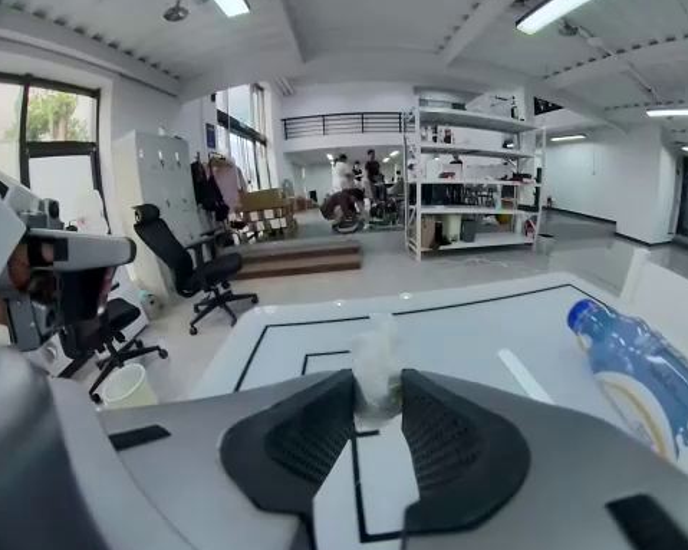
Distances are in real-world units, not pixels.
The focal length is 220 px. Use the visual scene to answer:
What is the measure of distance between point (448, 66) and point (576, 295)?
12.184 ft

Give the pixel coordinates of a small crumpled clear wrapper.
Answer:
(378, 371)

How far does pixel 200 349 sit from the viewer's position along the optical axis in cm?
150.0

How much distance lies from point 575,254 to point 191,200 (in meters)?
5.58

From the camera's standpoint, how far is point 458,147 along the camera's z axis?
2154 mm

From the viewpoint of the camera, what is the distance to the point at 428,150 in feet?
7.79

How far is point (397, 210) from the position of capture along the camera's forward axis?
3.82 meters

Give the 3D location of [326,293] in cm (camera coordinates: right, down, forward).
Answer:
(-17.1, 18.4, 215.4)

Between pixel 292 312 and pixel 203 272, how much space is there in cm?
163.4

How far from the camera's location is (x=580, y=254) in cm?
217.3

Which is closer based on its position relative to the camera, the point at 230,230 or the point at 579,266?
the point at 579,266

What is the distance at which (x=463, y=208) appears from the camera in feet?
8.27

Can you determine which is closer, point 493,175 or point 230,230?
point 493,175

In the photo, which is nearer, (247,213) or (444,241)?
(444,241)

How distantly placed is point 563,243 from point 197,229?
5.90 m

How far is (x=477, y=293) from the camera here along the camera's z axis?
292 millimetres

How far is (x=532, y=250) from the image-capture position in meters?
2.59

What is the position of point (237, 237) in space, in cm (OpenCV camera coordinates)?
(-190.9, -64.7, 375.3)
